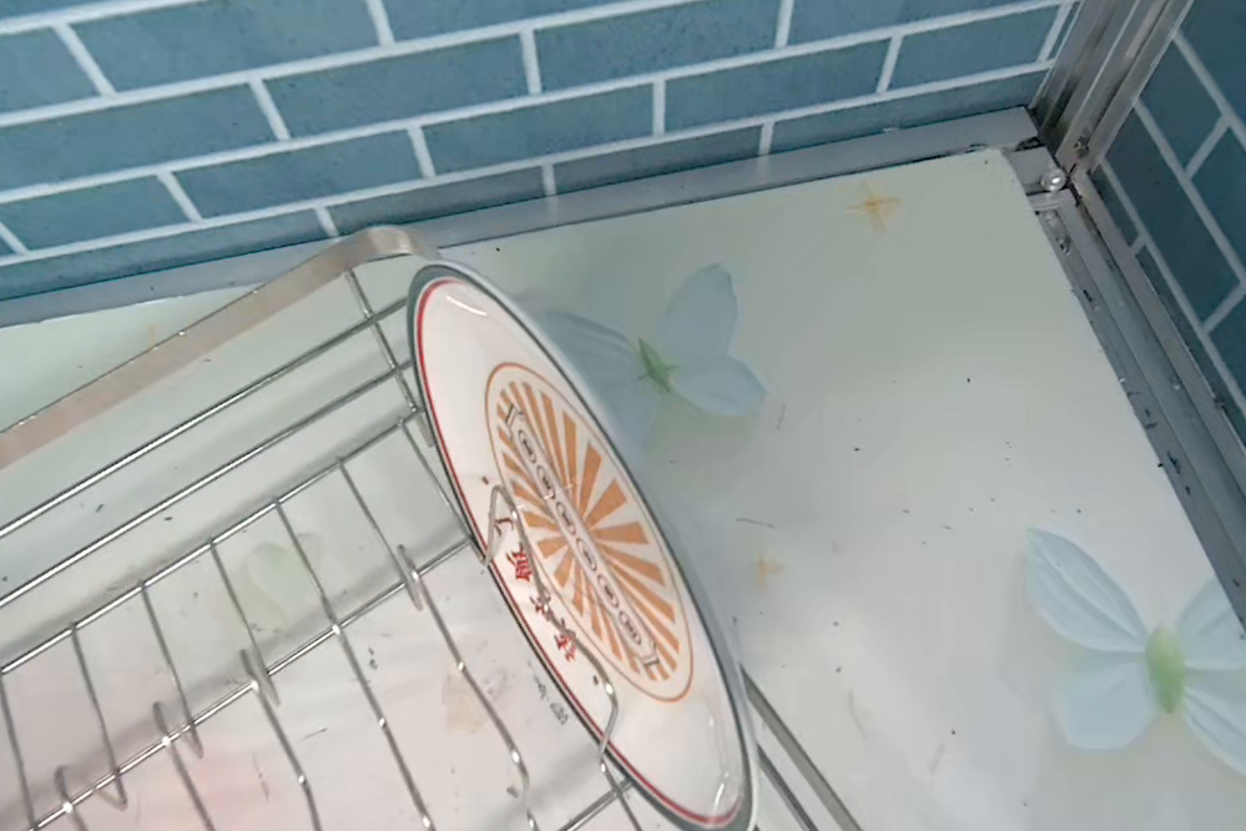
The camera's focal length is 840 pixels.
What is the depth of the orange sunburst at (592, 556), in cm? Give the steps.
Real span ≈ 10.9 cm
Edge pixels: (498, 367), (665, 702)
Span in the image = √((665 − 498)² + (702 − 367)²) = 374 px
Depth = focal length × real span ÷ span in the image = 840 × 10.9 ÷ 374 = 24.5 cm
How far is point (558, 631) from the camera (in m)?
0.32
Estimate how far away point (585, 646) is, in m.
0.30
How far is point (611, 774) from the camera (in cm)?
32.6
